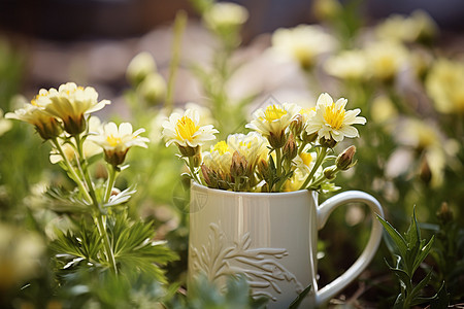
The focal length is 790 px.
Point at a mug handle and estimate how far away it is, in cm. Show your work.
Position in the image: (367, 249)
Edge pixels: (325, 302), (359, 191)
Span in the image = √((359 − 325)² + (302 − 191)²) = 116 px
Real span ≈ 7.9 cm
Depth = focal length × real span / span in the image = 790 × 7.9 / 116 = 53.8 cm
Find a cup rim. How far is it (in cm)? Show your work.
Position in the image: (254, 193)
Edge pixels: (191, 185), (316, 194)
Span in the image = √((316 − 191)² + (194 − 185)²) = 125 px
Real span ≈ 7.9 cm
Depth = focal length × real span / span in the image = 790 × 7.9 / 125 = 49.9 cm
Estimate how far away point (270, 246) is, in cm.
50.2
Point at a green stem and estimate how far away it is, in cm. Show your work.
Position in the image: (97, 206)
Edge pixels: (78, 135), (116, 273)
Span in the image = √((116 − 78)² + (273 − 135)²) = 143 px
Real span ≈ 9.1 cm
Depth = focal length × real span / span in the image = 790 × 9.1 / 143 = 50.3 cm
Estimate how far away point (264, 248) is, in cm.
50.1
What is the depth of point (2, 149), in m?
0.711
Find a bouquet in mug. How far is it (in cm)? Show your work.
Position in the image: (270, 148)
Edge pixels: (167, 144), (357, 136)
Span in the image = √((357 − 167)² + (144 − 136)²) = 190 px
Real span ≈ 12.1 cm
Depth = focal length × real span / span in the image = 790 × 12.1 / 190 = 50.3 cm
